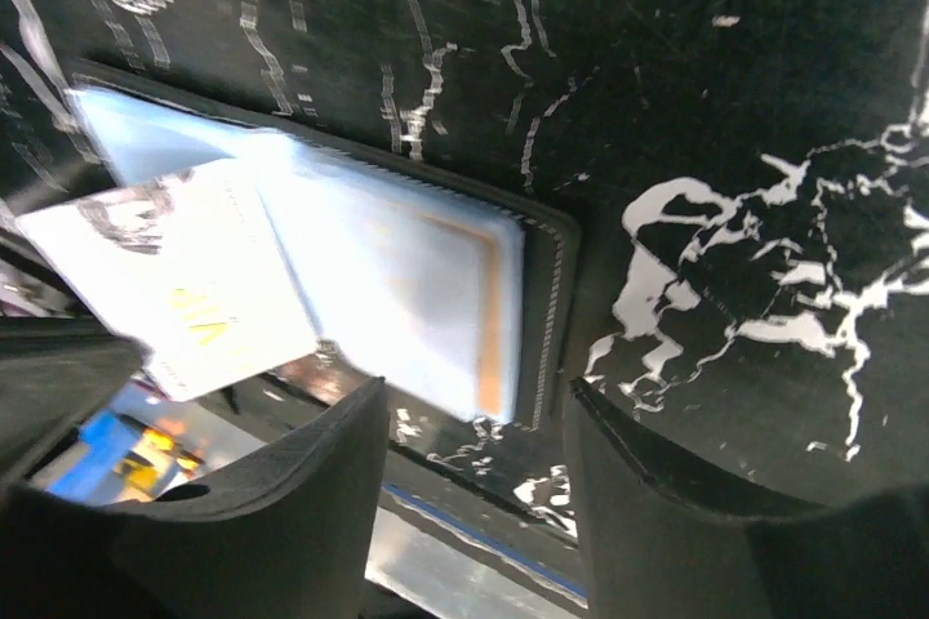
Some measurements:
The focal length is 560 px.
remaining end effector advance to the pale silvery card @ (159, 245): 33 mm.
forward fingertip travel left to the card holder @ (432, 258): 20 mm.
the pale silvery card @ (159, 245) L/R of the jaws: Left.
gripper lateral delta to the card holder @ (432, 258): 10 mm left.
